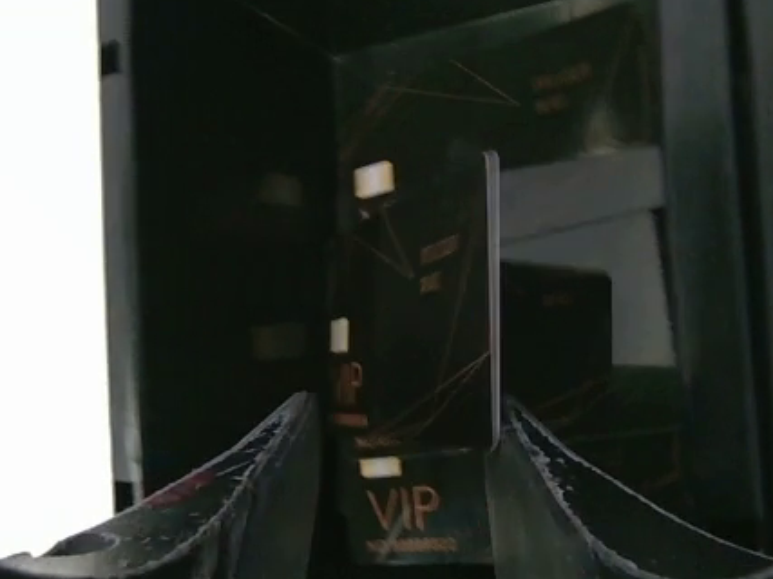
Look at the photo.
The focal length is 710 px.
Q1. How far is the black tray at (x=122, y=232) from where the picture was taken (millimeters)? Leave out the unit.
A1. 142

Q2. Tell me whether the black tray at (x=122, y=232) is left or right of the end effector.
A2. left

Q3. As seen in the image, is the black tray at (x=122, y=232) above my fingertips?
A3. yes

